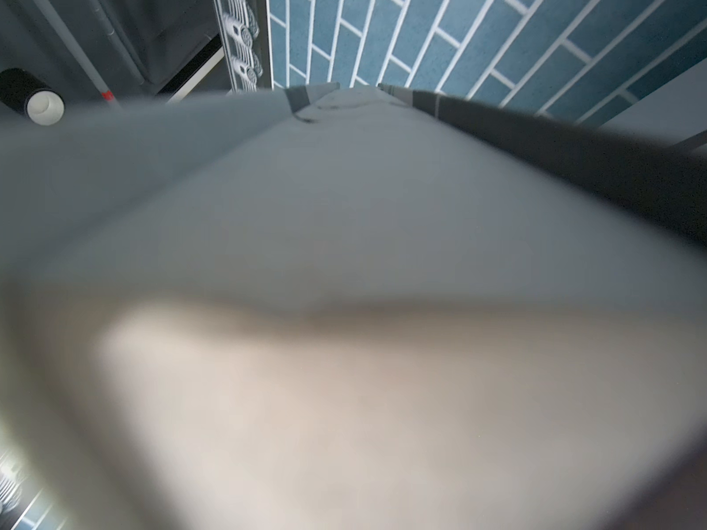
1. which is deeper point <593, 38> or point <410, 83>
point <410, 83>
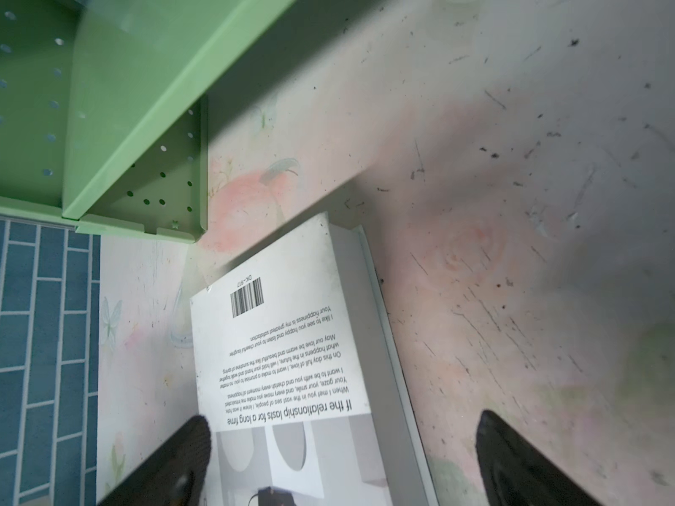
2. which is deeper point <255, 411> or point <230, 150>
point <230, 150>
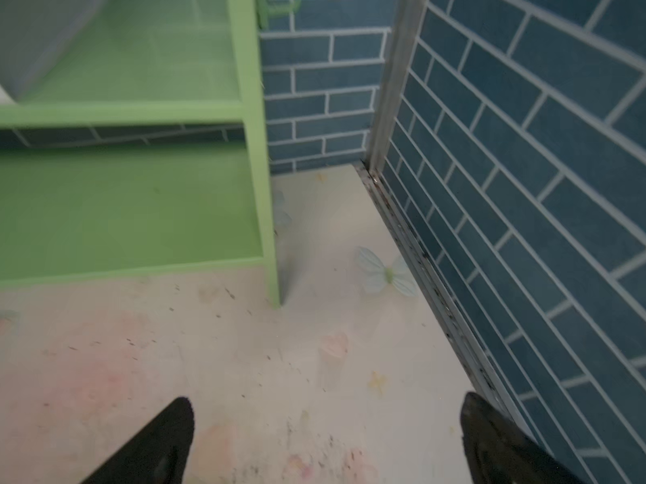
3. which is deeper point <58, 73> or point <611, 361>
point <611, 361>
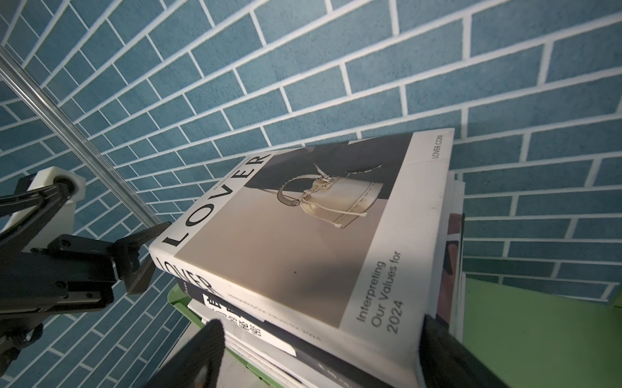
4. which is deeper point <209, 182> or point <391, 91>
point <209, 182>
